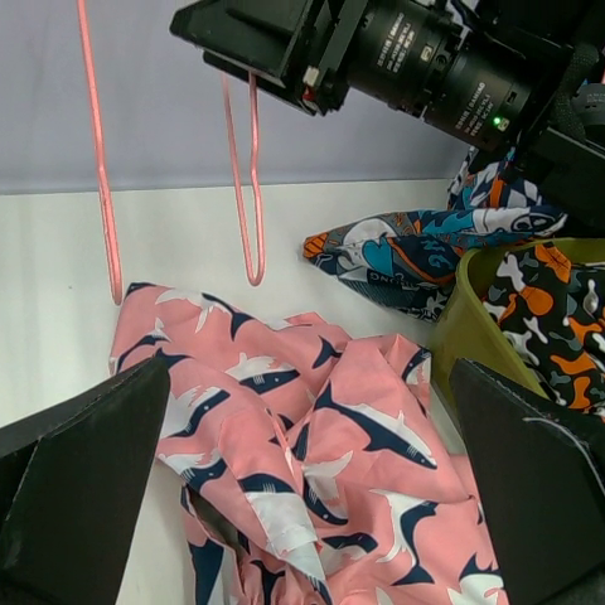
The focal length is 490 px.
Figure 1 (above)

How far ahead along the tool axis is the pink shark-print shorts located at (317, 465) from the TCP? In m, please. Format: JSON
{"estimate_m": 0.122}

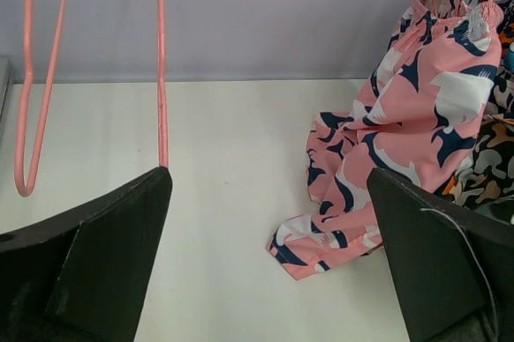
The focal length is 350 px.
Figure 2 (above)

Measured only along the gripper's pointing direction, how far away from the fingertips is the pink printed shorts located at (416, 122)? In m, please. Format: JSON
{"estimate_m": 0.187}

